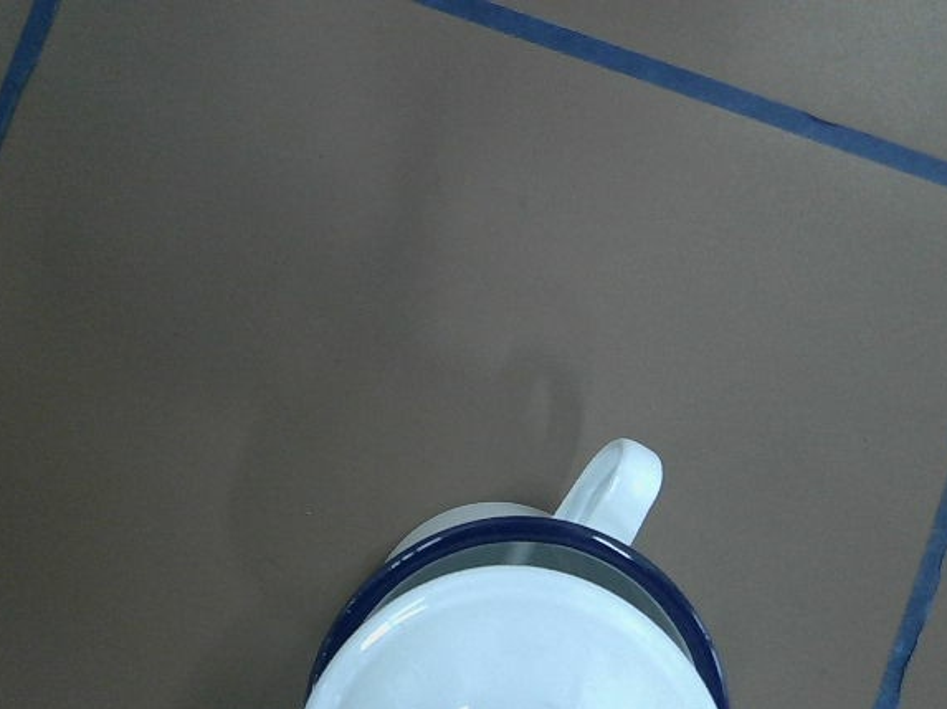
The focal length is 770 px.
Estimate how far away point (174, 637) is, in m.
0.291
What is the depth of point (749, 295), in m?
0.300
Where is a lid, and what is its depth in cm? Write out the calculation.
Location: (503, 676)
Opposite edges: (321, 679), (699, 679)
Size in the image = 699 - 321 = 378 px
Physical size ≈ 8.8 cm
Distance = focal length · physical size / size in the image = 770 · 8.8 / 378 = 17.9 cm
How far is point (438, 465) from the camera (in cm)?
29.6
